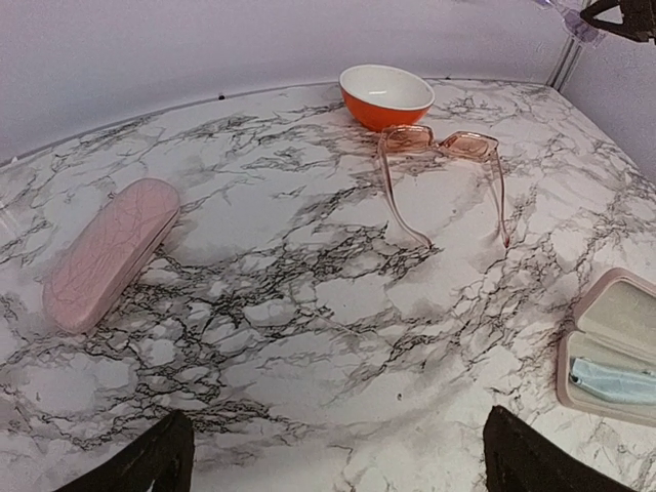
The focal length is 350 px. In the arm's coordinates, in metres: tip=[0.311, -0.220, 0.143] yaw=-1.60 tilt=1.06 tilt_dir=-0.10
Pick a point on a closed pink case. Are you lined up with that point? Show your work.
Closed pink case: pixel (108, 251)
Spot straight below the gripper: (315, 454)
Error right in the picture: about -0.171 m
Error up in the picture: about 0.130 m
Picture right, in the arm's axes = (cos(yaw), sin(yaw)) = (cos(-1.60), sin(-1.60)) = (-0.029, -1.000)
Picture up, in the arm's axes = (-sin(yaw), cos(yaw)) = (1.000, -0.029)
Move = error right * picture right + error up * picture up = -0.171 * (-0.029, -1.000) + 0.130 * (1.000, -0.029) = (0.135, 0.167) m
New position = tip + move = (0.311, -0.220) + (0.135, 0.167) = (0.446, -0.053) m
Length of the move = sqrt(0.135^2 + 0.167^2) = 0.215 m
Lined up (within 0.02 m)? 0.215 >= 0.02, so no
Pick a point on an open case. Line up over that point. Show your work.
Open case: pixel (617, 311)
Spot straight below the gripper: (315, 454)
Error right in the picture: about 0.253 m
Error up in the picture: about 0.079 m
Picture right, in the arm's axes = (cos(yaw), sin(yaw)) = (cos(-1.60), sin(-1.60)) = (-0.029, -1.000)
Picture up, in the arm's axes = (-sin(yaw), cos(yaw)) = (1.000, -0.029)
Move = error right * picture right + error up * picture up = 0.253 * (-0.029, -1.000) + 0.079 * (1.000, -0.029) = (0.072, -0.255) m
New position = tip + move = (0.311, -0.220) + (0.072, -0.255) = (0.383, -0.475) m
Length of the move = sqrt(0.072^2 + (-0.255)^2) = 0.265 m
Already lined up (within 0.02 m)? 0.265 >= 0.02, so no
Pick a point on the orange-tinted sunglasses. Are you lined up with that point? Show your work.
Orange-tinted sunglasses: pixel (443, 147)
Spot straight below the gripper: (315, 454)
Error right in the picture: about 0.150 m
Error up in the picture: about 0.328 m
Picture right, in the arm's axes = (cos(yaw), sin(yaw)) = (cos(-1.60), sin(-1.60)) = (-0.029, -1.000)
Picture up, in the arm's axes = (-sin(yaw), cos(yaw)) = (1.000, -0.029)
Move = error right * picture right + error up * picture up = 0.150 * (-0.029, -1.000) + 0.328 * (1.000, -0.029) = (0.324, -0.160) m
New position = tip + move = (0.311, -0.220) + (0.324, -0.160) = (0.635, -0.380) m
Length of the move = sqrt(0.324^2 + (-0.160)^2) = 0.361 m
Lined up (within 0.02 m)? 0.361 >= 0.02, so no
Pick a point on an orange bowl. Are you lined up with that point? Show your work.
Orange bowl: pixel (384, 114)
Spot straight below the gripper: (315, 454)
Error right in the picture: about 0.067 m
Error up in the picture: about 0.322 m
Picture right, in the arm's axes = (cos(yaw), sin(yaw)) = (cos(-1.60), sin(-1.60)) = (-0.029, -1.000)
Picture up, in the arm's axes = (-sin(yaw), cos(yaw)) = (1.000, -0.029)
Move = error right * picture right + error up * picture up = 0.067 * (-0.029, -1.000) + 0.322 * (1.000, -0.029) = (0.320, -0.076) m
New position = tip + move = (0.311, -0.220) + (0.320, -0.076) = (0.631, -0.296) m
Length of the move = sqrt(0.320^2 + (-0.076)^2) = 0.329 m
Lined up (within 0.02 m)? 0.329 >= 0.02, so no
